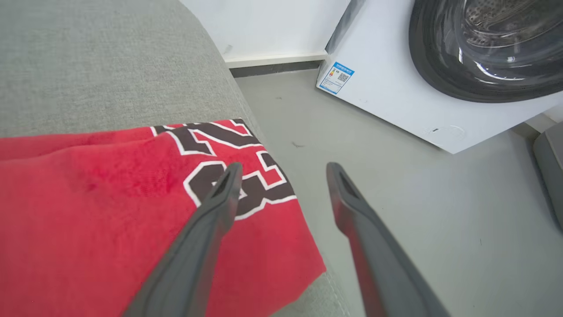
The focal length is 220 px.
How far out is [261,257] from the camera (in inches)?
4.85

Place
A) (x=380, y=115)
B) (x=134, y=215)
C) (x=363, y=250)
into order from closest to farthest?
(x=363, y=250)
(x=134, y=215)
(x=380, y=115)

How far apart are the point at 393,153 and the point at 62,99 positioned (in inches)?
34.08

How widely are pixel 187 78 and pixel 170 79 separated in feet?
0.049

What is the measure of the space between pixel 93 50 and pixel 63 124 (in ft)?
0.252

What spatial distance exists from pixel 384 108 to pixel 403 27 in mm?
340

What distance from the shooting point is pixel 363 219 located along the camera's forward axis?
7.3 cm

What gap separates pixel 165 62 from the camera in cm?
19.5

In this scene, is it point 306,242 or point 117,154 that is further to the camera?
point 306,242

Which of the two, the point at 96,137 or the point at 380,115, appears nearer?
the point at 96,137

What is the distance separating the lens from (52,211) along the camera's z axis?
0.294ft

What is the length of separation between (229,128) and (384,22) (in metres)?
0.615

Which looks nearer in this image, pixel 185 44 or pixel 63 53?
pixel 63 53

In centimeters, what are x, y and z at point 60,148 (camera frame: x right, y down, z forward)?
(-12.4, -0.4, 11.5)

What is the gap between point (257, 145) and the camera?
6.66 inches

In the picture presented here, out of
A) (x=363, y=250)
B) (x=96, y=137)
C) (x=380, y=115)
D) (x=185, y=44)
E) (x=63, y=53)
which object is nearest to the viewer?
(x=363, y=250)

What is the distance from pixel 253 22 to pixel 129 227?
588 mm

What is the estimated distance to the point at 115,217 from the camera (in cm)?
10.1

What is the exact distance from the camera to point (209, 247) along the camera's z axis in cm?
7.0

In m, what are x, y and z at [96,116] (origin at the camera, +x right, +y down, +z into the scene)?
(-0.129, -0.028, 0.145)

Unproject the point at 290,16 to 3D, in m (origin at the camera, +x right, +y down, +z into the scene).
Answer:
(0.025, -0.389, 0.588)

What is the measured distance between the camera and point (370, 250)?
0.064m

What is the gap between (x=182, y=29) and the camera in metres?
0.234
